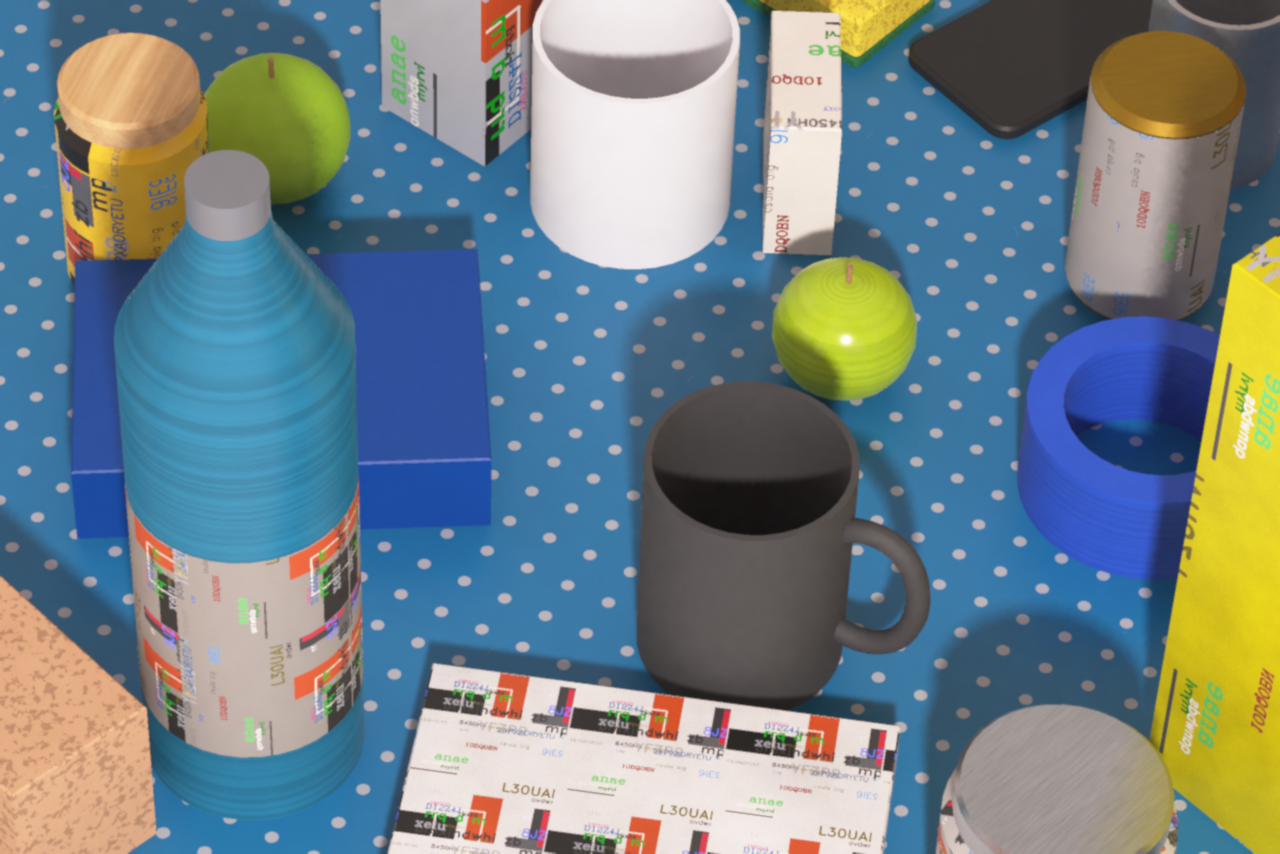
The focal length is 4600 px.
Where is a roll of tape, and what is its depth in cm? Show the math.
Pixel: (1091, 488)
Opposite edges: (1088, 565), (1132, 317)
Size in pixels = sqrt((1132 - 1088)**2 + (565 - 317)**2) = 252 px
True size ~ 11.2 cm
Depth = focal length * true size / size in pixels = 4600 * 11.2 / 252 = 204.4 cm
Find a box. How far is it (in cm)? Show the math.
Pixel: (802, 133)
Opposite edges: (798, 253), (807, 12)
Size in pixels = sqrt((807 - 798)**2 + (253 - 12)**2) = 241 px
True size ~ 10.7 cm
Depth = focal length * true size / size in pixels = 4600 * 10.7 / 241 = 204.2 cm
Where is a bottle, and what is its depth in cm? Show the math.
Pixel: (243, 505)
Opposite edges: (125, 489), (358, 480)
Size in pixels = sqrt((358 - 125)**2 + (489 - 480)**2) = 233 px
True size ~ 8.7 cm
Depth = focal length * true size / size in pixels = 4600 * 8.7 / 233 = 171.8 cm
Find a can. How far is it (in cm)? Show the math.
Pixel: (1154, 176)
Opposite edges: (1136, 316), (1175, 32)
Size in pixels = sqrt((1175 - 1136)**2 + (316 - 32)**2) = 287 px
True size ~ 12.8 cm
Depth = focal length * true size / size in pixels = 4600 * 12.8 / 287 = 205.2 cm
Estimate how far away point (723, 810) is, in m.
1.804
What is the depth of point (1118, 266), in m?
1.996
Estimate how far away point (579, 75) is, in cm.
206.1
